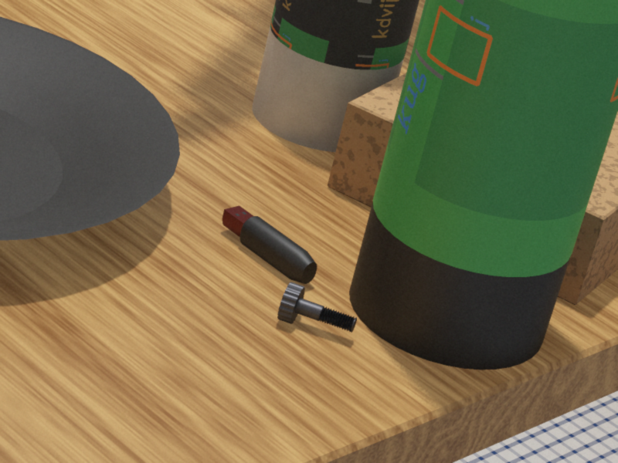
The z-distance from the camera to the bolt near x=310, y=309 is 707 mm.
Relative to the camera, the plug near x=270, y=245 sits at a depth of 740 mm.
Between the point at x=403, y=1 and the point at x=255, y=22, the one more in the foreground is the point at x=403, y=1.
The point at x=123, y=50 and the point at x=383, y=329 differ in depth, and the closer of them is the point at x=383, y=329.
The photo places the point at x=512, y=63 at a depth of 654 mm.
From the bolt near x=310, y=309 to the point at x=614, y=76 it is 137 mm.
